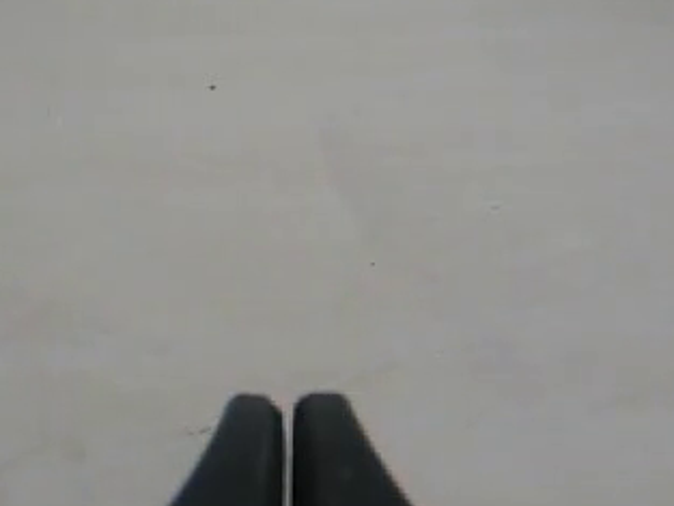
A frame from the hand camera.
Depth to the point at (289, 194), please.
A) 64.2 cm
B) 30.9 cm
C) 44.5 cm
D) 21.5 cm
C
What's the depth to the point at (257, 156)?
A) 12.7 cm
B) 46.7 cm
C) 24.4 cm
B
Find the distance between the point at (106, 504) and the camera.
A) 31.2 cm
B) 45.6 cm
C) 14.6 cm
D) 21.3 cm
A
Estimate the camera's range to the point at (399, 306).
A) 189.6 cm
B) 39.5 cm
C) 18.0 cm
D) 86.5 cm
B
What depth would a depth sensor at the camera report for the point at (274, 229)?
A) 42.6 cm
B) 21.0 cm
A
